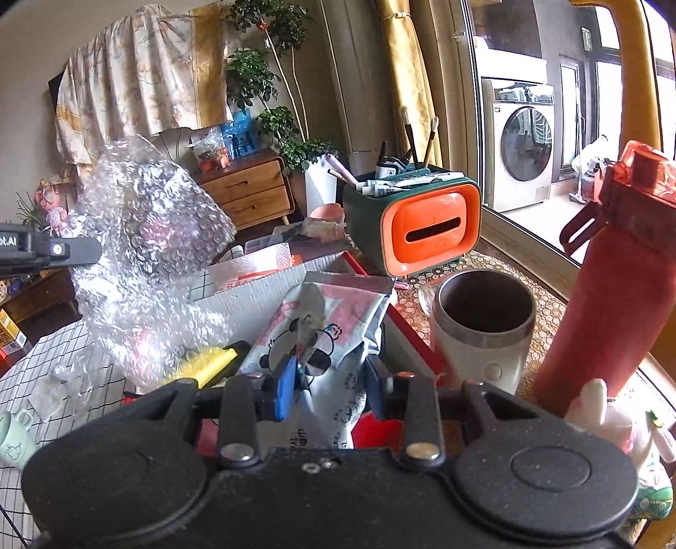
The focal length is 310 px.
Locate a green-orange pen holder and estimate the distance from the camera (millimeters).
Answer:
(414,224), 417 millimeters

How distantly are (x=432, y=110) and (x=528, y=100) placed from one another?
699 mm

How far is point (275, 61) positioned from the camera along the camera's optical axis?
1329 mm

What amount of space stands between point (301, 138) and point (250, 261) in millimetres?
1412

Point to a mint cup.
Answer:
(12, 439)

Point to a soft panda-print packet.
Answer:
(326,332)

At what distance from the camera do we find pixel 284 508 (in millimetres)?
43

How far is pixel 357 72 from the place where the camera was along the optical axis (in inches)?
50.96

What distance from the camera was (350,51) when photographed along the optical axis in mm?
1231

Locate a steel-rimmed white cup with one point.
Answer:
(481, 325)

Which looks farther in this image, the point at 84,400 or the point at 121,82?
the point at 121,82

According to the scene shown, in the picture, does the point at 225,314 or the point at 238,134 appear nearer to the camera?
the point at 225,314

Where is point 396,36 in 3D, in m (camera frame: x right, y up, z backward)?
(0.291, 1.136, -1.066)

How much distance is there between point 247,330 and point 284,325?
237mm

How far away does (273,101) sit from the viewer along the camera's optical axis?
1498 mm

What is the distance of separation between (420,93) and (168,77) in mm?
1303

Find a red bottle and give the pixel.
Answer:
(617,273)

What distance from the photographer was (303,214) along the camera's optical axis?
178.2cm

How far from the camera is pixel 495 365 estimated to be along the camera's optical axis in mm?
196

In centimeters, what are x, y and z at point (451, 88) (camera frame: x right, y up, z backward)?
(56.8, 94.4, -119.9)

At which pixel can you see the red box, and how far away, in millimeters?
(404,329), 260 millimeters

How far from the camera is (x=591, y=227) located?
174 millimetres
